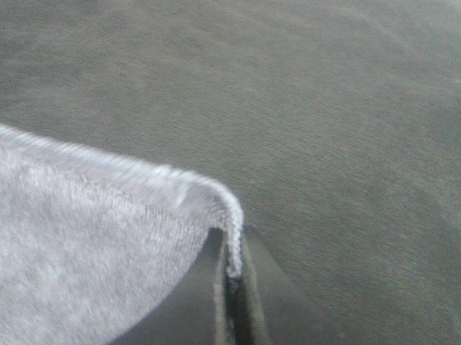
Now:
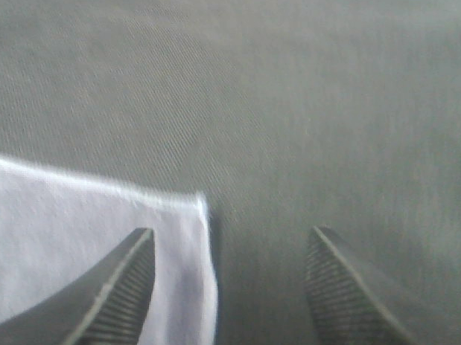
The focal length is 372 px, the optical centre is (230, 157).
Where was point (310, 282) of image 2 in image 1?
on the gripper
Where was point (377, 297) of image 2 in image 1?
on the gripper
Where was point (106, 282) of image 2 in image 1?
on the gripper
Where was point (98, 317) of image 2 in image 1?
on the gripper
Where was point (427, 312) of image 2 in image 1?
on the gripper
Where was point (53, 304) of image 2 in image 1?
on the gripper
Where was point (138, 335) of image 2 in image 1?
on the gripper
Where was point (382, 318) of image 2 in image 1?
on the gripper
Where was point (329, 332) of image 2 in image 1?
on the gripper
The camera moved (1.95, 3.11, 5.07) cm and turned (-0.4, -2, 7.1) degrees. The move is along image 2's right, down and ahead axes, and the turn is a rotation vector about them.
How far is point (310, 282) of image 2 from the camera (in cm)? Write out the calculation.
Match in image 1: it moves with the camera, so can't triangulate
Depth by eye ≈ 11.8 cm
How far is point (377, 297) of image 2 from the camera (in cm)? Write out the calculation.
Match in image 1: it moves with the camera, so can't triangulate
Depth by eye ≈ 7.8 cm
